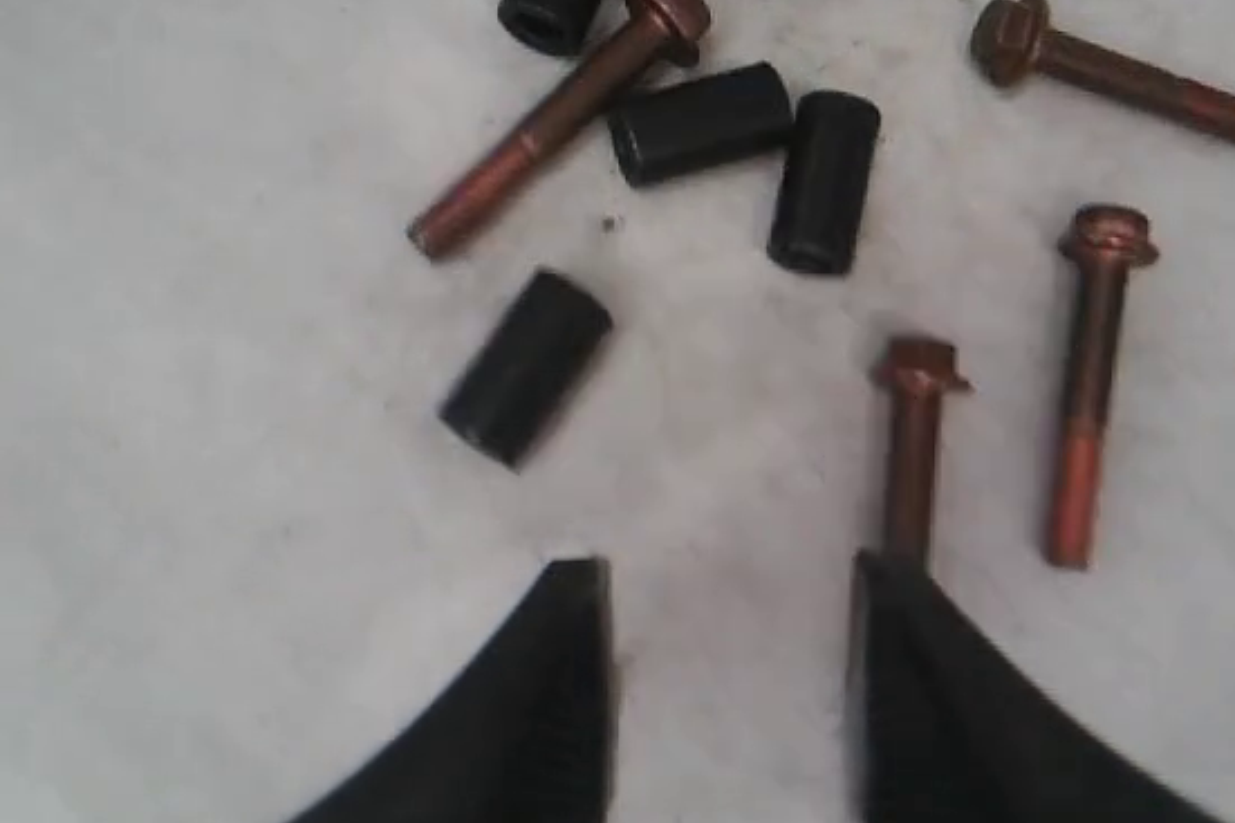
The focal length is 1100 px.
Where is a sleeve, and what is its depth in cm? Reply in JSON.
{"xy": [527, 366], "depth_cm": 19.6}
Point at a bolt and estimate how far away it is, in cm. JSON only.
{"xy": [917, 445], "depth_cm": 21.5}
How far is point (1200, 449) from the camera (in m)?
0.237
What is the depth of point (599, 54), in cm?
21.3
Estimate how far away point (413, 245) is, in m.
0.210
